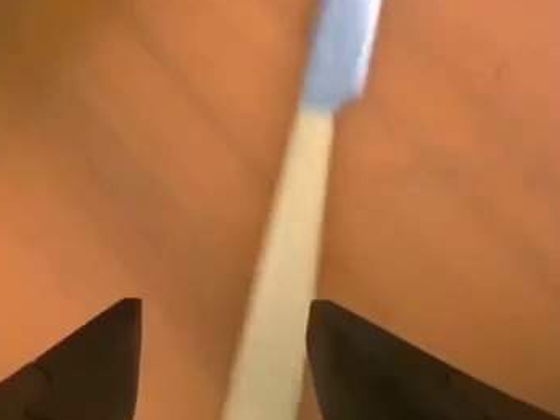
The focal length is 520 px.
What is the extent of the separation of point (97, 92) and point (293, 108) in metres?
0.058

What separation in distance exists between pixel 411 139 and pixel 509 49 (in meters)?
0.033

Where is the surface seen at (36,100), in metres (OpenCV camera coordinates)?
(-0.075, -0.034, 0.152)

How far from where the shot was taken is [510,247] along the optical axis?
15.4cm

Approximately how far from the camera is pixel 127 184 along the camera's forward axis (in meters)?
0.153

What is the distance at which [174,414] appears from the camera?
15.6cm

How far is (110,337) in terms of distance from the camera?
0.079 m

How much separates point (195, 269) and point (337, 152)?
2.08 inches

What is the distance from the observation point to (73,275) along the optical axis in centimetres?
15.5

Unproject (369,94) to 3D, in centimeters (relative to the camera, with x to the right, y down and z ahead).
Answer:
(2.3, -3.1, 15.1)

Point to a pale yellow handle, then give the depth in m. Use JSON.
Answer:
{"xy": [280, 325], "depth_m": 0.150}

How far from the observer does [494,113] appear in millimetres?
153

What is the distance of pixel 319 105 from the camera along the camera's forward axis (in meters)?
0.149

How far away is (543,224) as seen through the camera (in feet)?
0.506

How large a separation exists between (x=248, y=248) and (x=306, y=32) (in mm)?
63
